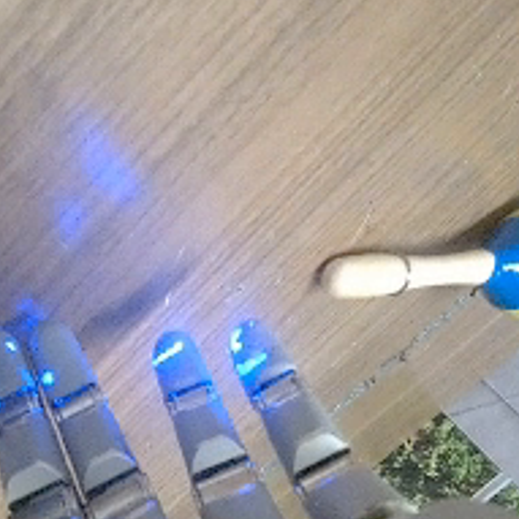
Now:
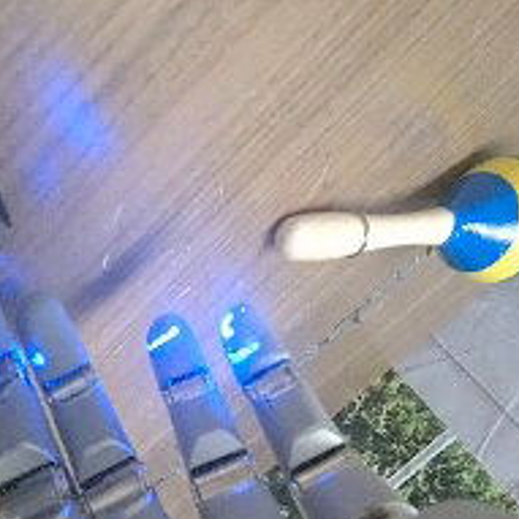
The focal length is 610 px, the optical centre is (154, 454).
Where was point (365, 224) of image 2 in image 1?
[407, 264]
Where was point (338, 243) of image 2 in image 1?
[381, 281]
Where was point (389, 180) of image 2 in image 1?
[431, 224]
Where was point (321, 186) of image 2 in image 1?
[365, 229]
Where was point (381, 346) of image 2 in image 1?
[430, 387]
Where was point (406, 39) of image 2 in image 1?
[440, 97]
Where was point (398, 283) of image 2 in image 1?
[444, 324]
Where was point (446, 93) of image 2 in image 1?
[482, 144]
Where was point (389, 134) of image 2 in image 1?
[428, 182]
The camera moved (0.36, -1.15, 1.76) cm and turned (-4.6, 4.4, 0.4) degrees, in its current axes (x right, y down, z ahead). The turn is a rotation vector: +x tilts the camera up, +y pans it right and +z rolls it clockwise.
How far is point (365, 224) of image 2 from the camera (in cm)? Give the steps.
Match in image 1: (407, 264)
Lens distortion: small, but non-square pixels can throw off triangulation
Depth by eye ≈ 24.9 cm
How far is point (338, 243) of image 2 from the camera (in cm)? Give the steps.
Match in image 1: (381, 281)
Lens distortion: small, but non-square pixels can throw off triangulation
Depth by eye ≈ 24.2 cm
